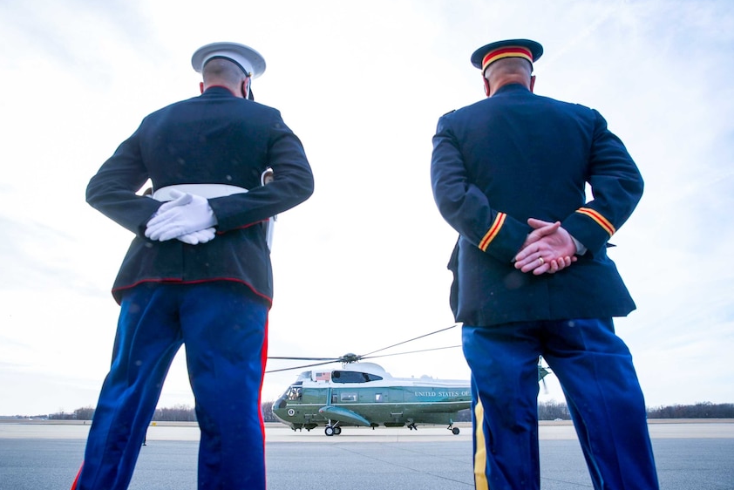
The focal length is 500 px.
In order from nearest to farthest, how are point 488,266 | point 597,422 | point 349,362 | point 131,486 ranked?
1. point 597,422
2. point 488,266
3. point 131,486
4. point 349,362

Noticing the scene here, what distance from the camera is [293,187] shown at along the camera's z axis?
1.67 metres

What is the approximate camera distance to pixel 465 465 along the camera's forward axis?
4.76 metres

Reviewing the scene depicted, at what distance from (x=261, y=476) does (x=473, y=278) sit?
897mm

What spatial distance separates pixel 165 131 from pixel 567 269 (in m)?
1.46

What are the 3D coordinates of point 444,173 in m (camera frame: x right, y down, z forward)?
(0.27, -0.25, 1.76)

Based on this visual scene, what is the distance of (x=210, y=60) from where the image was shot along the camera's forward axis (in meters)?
2.00

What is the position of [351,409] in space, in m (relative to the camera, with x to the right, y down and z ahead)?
(-0.56, 6.06, 18.43)

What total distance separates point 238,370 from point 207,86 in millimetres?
1156

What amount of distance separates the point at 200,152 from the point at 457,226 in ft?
3.01

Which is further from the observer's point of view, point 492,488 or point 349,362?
point 349,362

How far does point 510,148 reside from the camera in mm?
1751

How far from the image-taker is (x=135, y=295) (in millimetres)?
1579

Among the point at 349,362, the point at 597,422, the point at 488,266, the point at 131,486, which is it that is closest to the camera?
the point at 597,422

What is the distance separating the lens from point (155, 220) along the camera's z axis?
159 cm

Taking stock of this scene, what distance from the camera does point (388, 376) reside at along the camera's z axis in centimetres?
1936

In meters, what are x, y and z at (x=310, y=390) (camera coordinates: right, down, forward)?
(-2.10, 5.41, 18.65)

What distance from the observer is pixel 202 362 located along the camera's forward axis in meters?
1.44

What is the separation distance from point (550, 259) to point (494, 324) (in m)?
0.27

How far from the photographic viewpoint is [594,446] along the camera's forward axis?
141 cm

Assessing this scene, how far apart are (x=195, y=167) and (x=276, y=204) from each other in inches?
13.5

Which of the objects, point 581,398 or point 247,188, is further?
point 247,188
